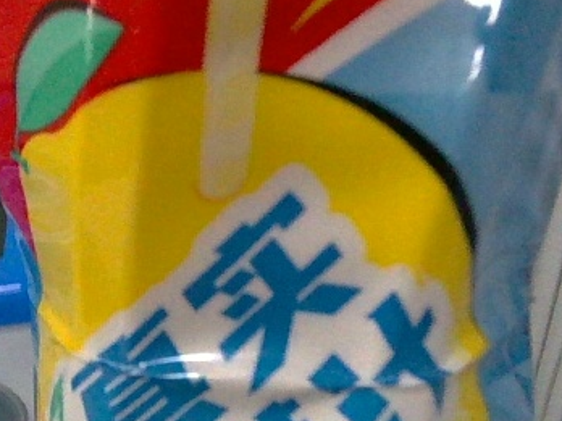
> Find the distance between the spot at 525,155 and the camera.
A. 454 millimeters
B. 239 millimeters
C. 126 millimeters
D. 66 millimeters
D.
> The spot at 105,26 is how far from the camera?
A. 25 millimeters
B. 55 millimeters
C. 121 millimeters
B.
> I want to know how far the spot at 351,278 is from the camera.
A. 60 millimeters
B. 115 millimeters
A.
